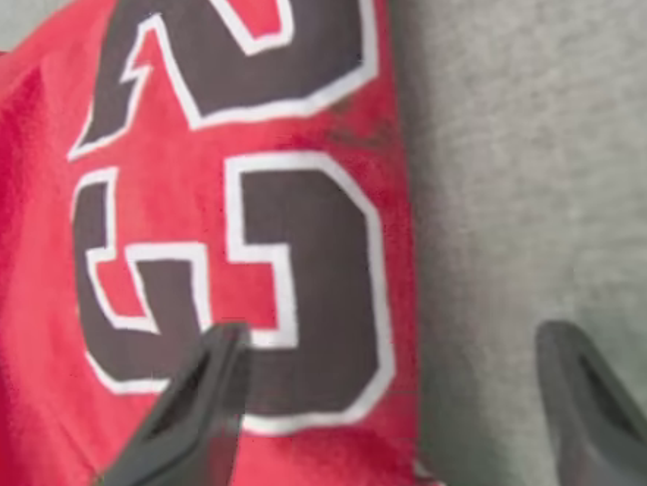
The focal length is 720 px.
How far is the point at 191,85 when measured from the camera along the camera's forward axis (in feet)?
0.430

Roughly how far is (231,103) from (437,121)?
0.113 ft

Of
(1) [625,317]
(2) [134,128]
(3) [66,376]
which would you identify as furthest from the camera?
(3) [66,376]

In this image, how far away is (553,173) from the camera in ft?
0.342

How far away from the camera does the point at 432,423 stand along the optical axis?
13.3 centimetres

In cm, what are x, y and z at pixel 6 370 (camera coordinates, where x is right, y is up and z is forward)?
(-9.8, -4.0, 22.6)

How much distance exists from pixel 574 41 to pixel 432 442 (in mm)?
76

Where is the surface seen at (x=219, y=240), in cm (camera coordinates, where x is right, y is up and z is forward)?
(-1.7, 0.0, 12.1)

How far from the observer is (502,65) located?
109 millimetres

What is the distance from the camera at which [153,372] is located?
0.138 m

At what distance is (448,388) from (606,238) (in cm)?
4.4

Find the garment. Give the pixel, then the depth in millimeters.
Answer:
(34, 338), 211 millimeters

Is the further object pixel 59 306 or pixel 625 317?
pixel 59 306

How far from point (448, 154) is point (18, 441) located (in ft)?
0.568

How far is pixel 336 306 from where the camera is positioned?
0.374 ft

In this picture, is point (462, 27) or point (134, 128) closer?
point (462, 27)

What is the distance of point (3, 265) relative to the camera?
0.225 metres

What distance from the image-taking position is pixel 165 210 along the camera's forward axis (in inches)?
5.16
